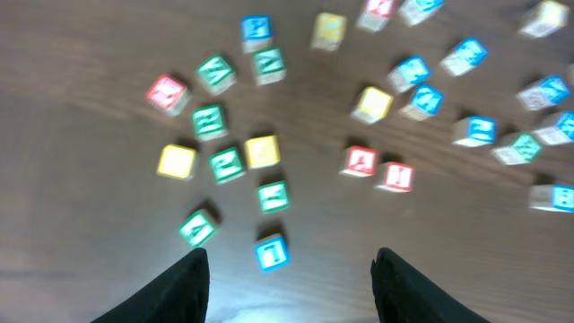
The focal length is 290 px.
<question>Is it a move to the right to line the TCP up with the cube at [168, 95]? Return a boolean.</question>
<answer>false</answer>
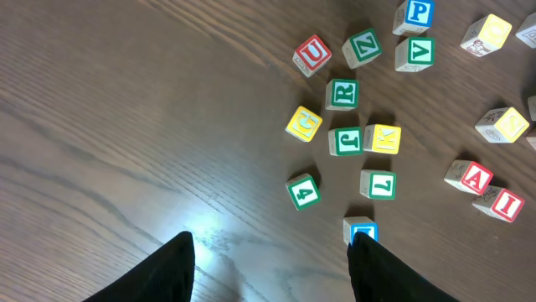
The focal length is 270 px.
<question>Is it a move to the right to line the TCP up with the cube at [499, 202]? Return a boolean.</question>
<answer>true</answer>
